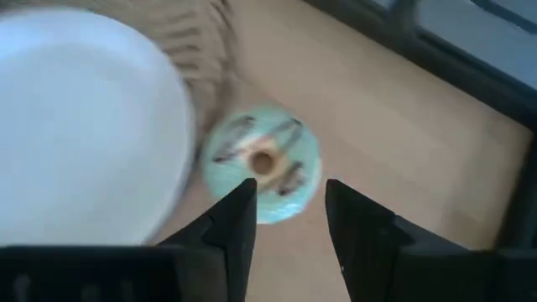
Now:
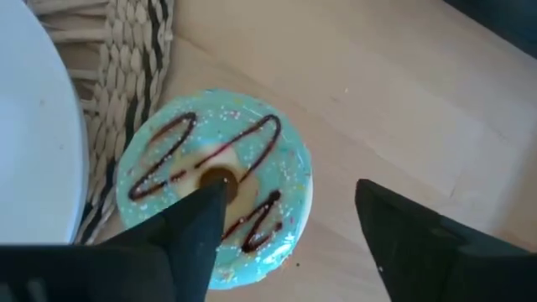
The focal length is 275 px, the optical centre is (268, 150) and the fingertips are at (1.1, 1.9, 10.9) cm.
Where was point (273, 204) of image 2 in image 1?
[297, 169]
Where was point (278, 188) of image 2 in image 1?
[300, 160]
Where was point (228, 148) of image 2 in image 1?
[272, 136]
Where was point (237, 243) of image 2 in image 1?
[274, 189]
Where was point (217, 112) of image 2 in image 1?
[266, 116]
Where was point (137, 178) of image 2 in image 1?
[217, 148]
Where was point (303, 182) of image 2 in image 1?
[314, 157]
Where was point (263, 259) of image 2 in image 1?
[290, 203]
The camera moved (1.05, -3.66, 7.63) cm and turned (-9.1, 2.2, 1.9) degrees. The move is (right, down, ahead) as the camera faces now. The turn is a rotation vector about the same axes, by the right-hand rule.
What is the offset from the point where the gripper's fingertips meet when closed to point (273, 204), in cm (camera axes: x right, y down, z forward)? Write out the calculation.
Same point in image 1: (297, 169)
Lens distortion: small
With the camera's turn undone = (297, 169) rotated by (9.1, -2.2, -1.9) degrees = (286, 124)
Shift in y = 124 - 204 = -80 px
Pixels from centre = 124 - 150 = -26 px
Depth = (focal length * move down - pixels from centre * move ahead) / shift = (275 * (-3.66) - (-26) * 7.63) / (-80) = (-1006.5 - (-198.38)) / (-80) = -808.12 / (-80) = 10.1 cm
Right of the camera = (x - centre x) * depth / focal length = (273 - 268) * 10.1 / 275 = 0.2 cm
Down from the camera = (y - centre y) * depth / focal length = (204 - 150) * 10.1 / 275 = 2.0 cm
Offset = (right, down, depth) - fingertips = (0.2, 2.0, 10.1) - (1.1, 1.9, 10.9) = (-0.9, 0.1, -0.8) cm
Would the fingertips close on that exact spot? yes
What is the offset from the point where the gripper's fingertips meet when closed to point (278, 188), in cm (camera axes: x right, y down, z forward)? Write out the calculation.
Same point in image 1: (300, 160)
Lens distortion: small
With the camera's turn undone = (300, 160) rotated by (9.1, -2.2, -1.9) degrees = (289, 115)
Shift in y = 115 - 188 = -73 px
Pixels from centre = 115 - 150 = -35 px
Depth = (focal length * move down - pixels from centre * move ahead) / shift = (275 * (-3.66) - (-35) * 7.63) / (-73) = (-1006.5 - (-267.05)) / (-73) = -739.45 / (-73) = 10.1 cm
Right of the camera = (x - centre x) * depth / focal length = (278 - 268) * 10.1 / 275 = 0.4 cm
Down from the camera = (y - centre y) * depth / focal length = (188 - 150) * 10.1 / 275 = 1.4 cm
Offset = (right, down, depth) - fingertips = (0.4, 1.4, 10.1) - (1.1, 1.9, 10.9) = (-0.7, -0.5, -0.8) cm
Would the fingertips close on that exact spot? yes
